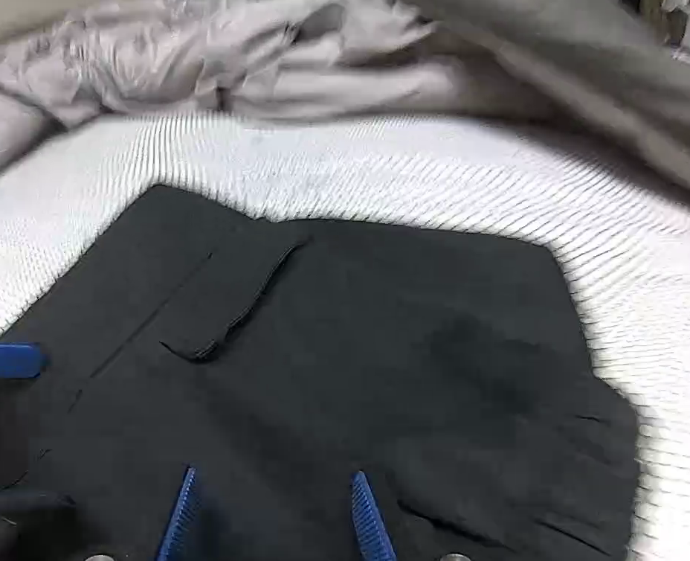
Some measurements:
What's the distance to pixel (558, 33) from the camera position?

396 mm

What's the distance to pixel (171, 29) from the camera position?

748 mm

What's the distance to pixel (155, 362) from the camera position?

179 mm

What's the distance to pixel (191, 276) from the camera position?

212 mm

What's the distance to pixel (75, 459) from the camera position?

148 mm

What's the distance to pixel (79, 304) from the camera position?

213 mm

